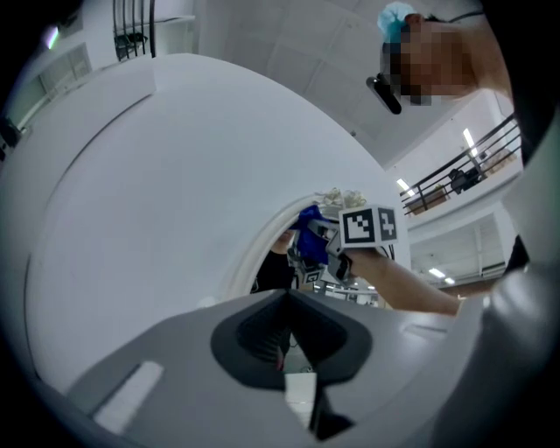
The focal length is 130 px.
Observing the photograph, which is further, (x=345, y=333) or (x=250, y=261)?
(x=250, y=261)

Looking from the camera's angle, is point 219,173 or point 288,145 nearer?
point 219,173

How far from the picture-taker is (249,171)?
0.351 metres

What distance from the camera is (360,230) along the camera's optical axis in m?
0.187

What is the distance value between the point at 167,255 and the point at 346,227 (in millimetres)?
347

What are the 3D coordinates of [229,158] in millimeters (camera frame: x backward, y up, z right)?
(-345, 192, -155)

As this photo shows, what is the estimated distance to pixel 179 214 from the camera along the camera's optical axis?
0.827 feet

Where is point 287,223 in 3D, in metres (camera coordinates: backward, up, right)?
(-0.309, 0.002, 0.011)

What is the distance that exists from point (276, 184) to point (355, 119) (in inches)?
179.59

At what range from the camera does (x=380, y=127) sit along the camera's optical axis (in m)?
2.823

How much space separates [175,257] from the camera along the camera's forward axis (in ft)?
0.729

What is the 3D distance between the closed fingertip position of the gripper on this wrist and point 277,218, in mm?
206

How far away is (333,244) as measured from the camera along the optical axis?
0.788 ft

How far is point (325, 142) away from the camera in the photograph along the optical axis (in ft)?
1.886

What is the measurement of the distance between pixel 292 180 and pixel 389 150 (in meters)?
4.471

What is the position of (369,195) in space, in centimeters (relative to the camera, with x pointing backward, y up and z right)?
(-53.9, 13.4, 40.1)

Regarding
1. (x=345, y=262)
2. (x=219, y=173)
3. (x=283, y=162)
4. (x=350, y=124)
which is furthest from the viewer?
(x=350, y=124)

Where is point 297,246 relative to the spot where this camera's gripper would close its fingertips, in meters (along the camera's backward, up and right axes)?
(-0.250, -0.007, 0.033)

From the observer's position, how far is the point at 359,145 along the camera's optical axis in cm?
75.4

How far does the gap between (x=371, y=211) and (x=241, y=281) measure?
256 mm

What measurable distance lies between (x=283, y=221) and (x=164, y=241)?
26.9 cm

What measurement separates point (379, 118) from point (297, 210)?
4602mm

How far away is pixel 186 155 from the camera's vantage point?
311 millimetres

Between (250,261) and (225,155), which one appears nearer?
(250,261)

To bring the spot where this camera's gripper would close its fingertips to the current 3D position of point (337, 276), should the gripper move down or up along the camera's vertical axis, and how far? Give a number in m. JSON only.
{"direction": "down", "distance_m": 0.053}

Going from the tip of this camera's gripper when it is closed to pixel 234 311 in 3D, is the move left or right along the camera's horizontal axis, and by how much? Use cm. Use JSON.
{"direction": "left", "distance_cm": 3.8}

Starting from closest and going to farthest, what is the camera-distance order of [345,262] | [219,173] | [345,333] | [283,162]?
[345,333] → [345,262] → [219,173] → [283,162]
